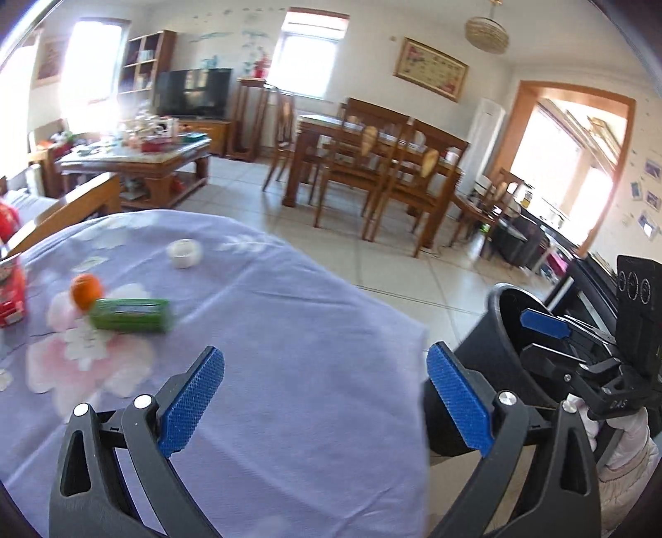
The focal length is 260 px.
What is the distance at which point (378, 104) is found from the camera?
270.2 centimetres

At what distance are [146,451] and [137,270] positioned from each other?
246mm

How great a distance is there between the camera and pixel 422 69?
231.3cm

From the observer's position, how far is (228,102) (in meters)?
2.486

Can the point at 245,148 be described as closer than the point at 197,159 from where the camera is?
No

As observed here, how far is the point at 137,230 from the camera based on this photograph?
26.5 cm

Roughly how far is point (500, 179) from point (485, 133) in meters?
0.848

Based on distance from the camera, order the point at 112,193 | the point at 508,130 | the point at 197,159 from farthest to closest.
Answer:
1. the point at 508,130
2. the point at 197,159
3. the point at 112,193

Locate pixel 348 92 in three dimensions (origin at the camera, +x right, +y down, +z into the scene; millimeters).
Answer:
(305, -2373, 2645)

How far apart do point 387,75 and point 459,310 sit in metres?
2.945

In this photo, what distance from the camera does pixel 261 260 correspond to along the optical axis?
0.908ft

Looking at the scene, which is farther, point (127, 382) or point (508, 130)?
point (508, 130)

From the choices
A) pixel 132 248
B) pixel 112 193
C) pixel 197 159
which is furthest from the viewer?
pixel 197 159

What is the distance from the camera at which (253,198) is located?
2.035m

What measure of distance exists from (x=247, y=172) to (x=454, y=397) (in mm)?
2807

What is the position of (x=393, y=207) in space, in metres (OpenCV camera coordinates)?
(0.747, -0.765, 2.655)

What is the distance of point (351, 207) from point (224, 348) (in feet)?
7.491

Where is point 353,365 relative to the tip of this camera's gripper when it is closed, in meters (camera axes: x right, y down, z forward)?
(0.024, 0.038, 0.071)

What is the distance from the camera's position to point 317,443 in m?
0.146

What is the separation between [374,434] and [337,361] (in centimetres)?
6.9

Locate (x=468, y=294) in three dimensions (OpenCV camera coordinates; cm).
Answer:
(109.9, 12.9, 174.2)

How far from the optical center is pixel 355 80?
253.7 centimetres

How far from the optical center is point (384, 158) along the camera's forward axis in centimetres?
160.6

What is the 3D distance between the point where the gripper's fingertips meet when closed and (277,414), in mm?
75

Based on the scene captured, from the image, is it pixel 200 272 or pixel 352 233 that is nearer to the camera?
pixel 200 272

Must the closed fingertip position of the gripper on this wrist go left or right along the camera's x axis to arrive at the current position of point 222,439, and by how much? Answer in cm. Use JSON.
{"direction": "left", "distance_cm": 6.7}

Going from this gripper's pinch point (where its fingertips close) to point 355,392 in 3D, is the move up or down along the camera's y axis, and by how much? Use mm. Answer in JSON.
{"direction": "down", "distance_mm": 54}
